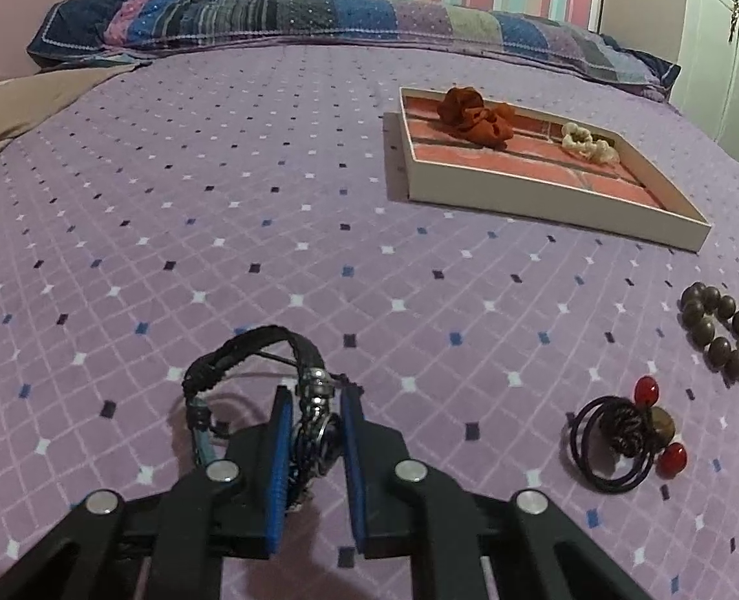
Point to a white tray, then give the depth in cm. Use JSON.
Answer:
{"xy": [559, 197], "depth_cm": 29.2}

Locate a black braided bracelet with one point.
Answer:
(258, 362)

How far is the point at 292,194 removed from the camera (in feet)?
0.96

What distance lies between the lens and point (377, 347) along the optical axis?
19.2 centimetres

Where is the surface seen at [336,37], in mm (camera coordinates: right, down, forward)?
(-64, -693, 887)

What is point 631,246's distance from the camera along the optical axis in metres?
0.30

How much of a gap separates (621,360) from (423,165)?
193mm

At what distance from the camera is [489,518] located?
0.07 m

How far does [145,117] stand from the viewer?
16.97 inches

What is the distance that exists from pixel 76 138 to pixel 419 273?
1.578 ft

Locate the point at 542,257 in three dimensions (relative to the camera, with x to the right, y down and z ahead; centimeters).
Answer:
(12.5, -3.0, 26.6)

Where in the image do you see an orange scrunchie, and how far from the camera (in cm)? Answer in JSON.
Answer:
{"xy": [475, 116], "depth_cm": 40.7}

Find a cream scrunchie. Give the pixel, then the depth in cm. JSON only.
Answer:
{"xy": [588, 142], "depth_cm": 41.9}

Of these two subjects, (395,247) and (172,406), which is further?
(395,247)

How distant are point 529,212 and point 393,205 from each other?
0.375ft

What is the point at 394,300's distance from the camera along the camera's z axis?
0.22m

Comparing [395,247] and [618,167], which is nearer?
[395,247]

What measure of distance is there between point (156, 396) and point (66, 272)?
12.8cm

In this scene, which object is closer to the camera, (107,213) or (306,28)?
(107,213)

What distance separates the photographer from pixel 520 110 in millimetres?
462

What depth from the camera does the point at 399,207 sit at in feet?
0.97
